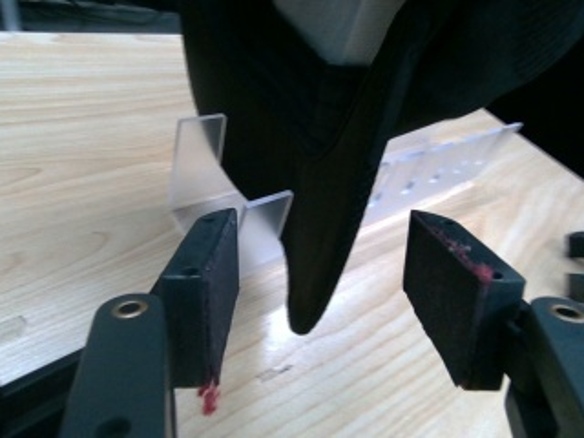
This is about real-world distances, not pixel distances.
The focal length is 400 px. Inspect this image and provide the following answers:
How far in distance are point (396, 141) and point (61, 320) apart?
1.051 feet

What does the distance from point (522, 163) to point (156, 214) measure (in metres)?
0.414

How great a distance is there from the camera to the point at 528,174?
443mm

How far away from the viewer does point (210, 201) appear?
26.1 cm

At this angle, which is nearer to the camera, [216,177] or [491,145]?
[216,177]

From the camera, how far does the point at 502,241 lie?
0.338 m

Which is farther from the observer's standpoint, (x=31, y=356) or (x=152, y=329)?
(x=31, y=356)

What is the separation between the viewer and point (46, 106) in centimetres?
27.9

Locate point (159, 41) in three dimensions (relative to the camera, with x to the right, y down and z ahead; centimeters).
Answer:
(-13.4, -18.0, 39.7)

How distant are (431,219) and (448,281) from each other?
1.8cm

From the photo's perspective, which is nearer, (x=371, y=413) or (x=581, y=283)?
(x=371, y=413)

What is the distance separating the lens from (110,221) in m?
0.229

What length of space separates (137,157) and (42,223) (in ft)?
0.260

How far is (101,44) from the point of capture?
14.09 inches

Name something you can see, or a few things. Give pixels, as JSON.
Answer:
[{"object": "clear stand", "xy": [212, 179]}]

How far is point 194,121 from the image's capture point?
207mm

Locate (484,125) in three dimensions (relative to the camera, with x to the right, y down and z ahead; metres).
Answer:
(0.242, -0.118, 0.501)

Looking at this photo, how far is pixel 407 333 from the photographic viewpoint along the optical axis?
241 mm
